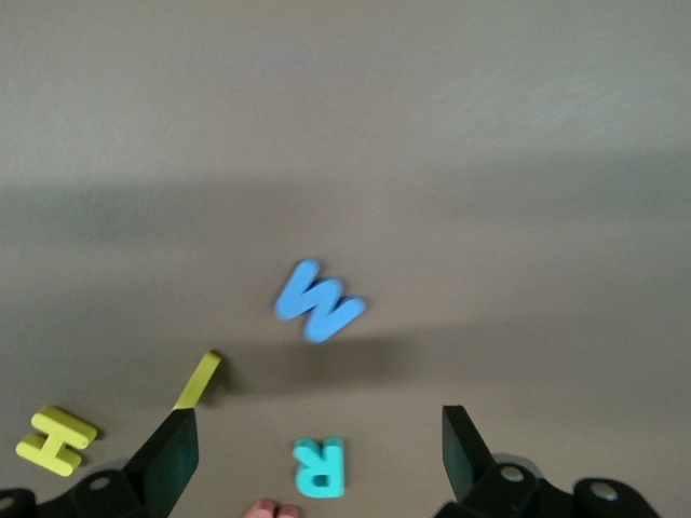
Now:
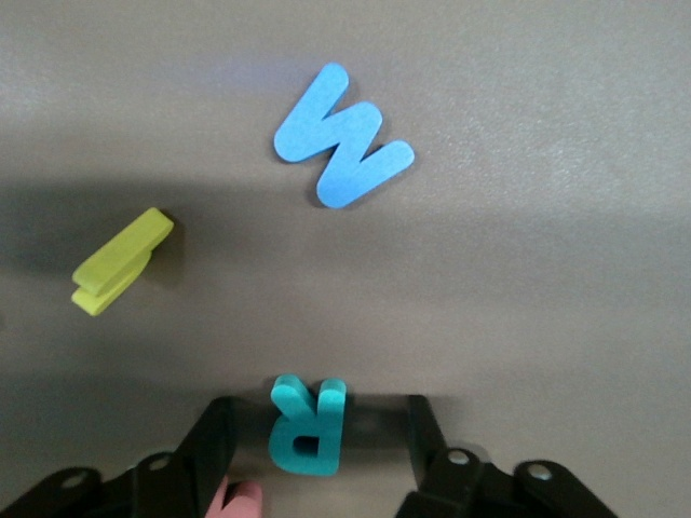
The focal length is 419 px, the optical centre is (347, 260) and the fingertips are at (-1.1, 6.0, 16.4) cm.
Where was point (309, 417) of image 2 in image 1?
[321, 463]
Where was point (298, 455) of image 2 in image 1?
[317, 487]
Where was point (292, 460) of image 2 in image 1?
[313, 490]
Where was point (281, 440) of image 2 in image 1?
[304, 479]
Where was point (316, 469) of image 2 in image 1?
[330, 494]
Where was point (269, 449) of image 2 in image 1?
[297, 485]
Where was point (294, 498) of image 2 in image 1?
[318, 512]
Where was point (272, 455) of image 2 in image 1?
[300, 488]
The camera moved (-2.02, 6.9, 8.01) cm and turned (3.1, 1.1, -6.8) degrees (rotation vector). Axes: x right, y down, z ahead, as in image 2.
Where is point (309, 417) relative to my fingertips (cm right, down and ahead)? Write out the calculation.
Same point in image 1: (321, 463)
Lens distortion: small
Corrected for the turn = (321, 463) rotated by (-3.1, -1.1, 6.8) degrees = (286, 487)
Shift in y = 487 - 417 = 70 px
Pixels from centre = 487 - 260 = 227 px
Depth = (focal length * move down - pixels from centre * move ahead) / shift = (419 * 6.9 - 227 * 8.01) / 70 = (2891.1 - 1818.27) / 70 = 1072.83 / 70 = 15.3 cm
Right of the camera = (x - centre x) * depth / focal length = (309 - 347) * 15.3 / 419 = -1.4 cm
Down from the camera = (y - centre y) * depth / focal length = (417 - 260) * 15.3 / 419 = 5.7 cm
Offset = (right, down, depth) - fingertips = (-1.4, 5.7, 15.3) - (-1.1, 6.0, 16.4) = (-0.3, -0.3, -1.1) cm
Would closing now pinch that exact spot? yes
